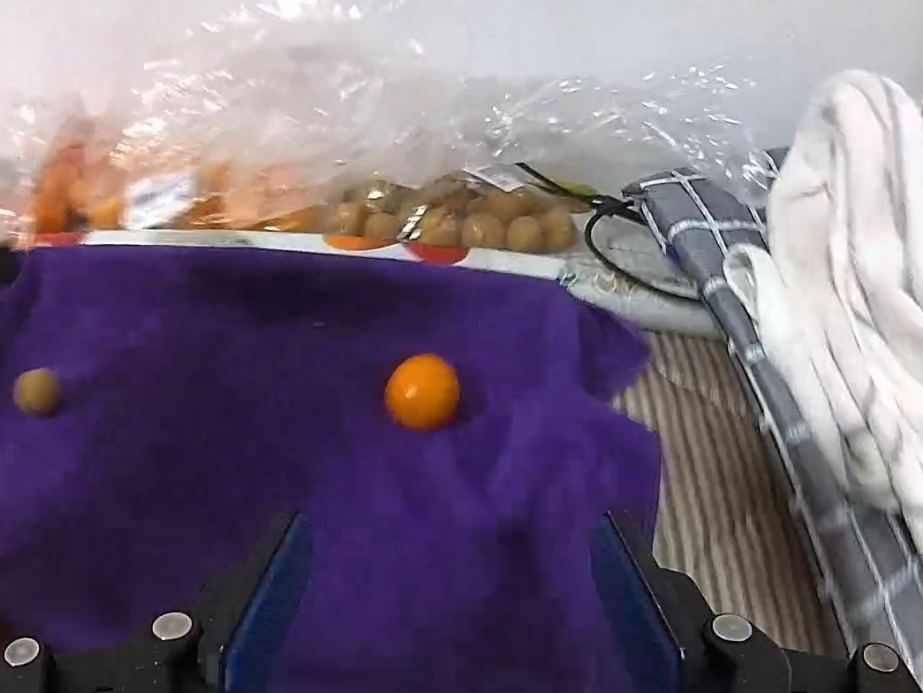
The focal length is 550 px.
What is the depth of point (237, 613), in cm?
7.5
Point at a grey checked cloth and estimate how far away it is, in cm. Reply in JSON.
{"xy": [874, 582], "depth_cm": 17.4}
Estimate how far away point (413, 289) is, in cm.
26.8
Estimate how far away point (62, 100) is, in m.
0.305
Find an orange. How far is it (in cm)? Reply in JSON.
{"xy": [423, 386], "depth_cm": 22.9}
